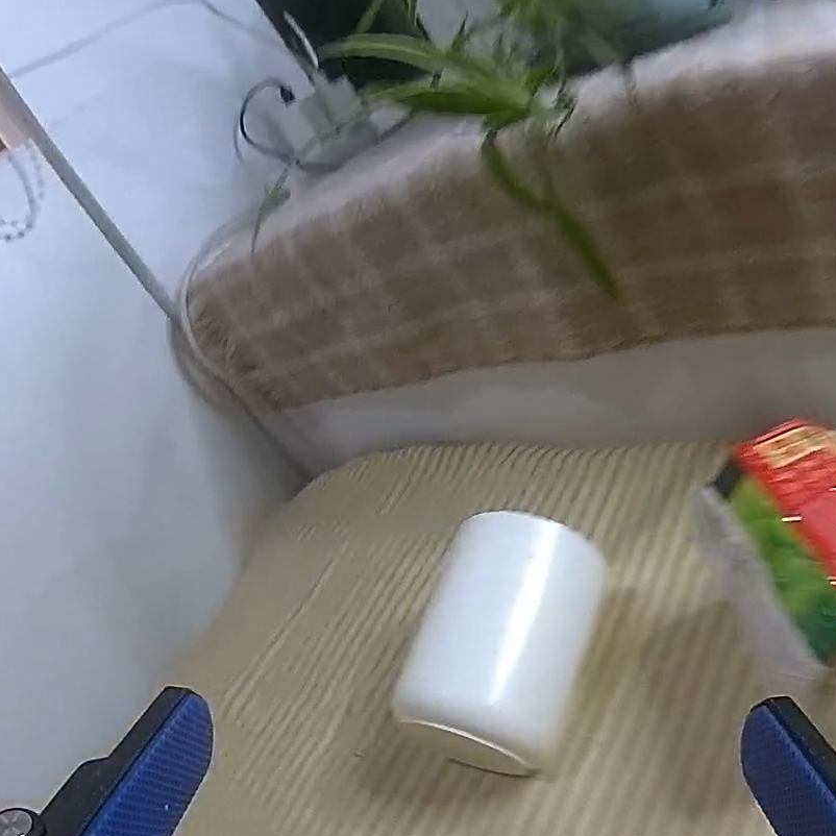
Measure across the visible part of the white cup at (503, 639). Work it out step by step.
Real size: about 6.8 cm
Opposite edges: (425, 614), (579, 665)
Size in pixels = sqrt((579 - 425)^2 + (665 - 614)^2) = 162 px
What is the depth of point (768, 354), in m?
0.308
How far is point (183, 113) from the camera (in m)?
0.474
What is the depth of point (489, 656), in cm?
24.7
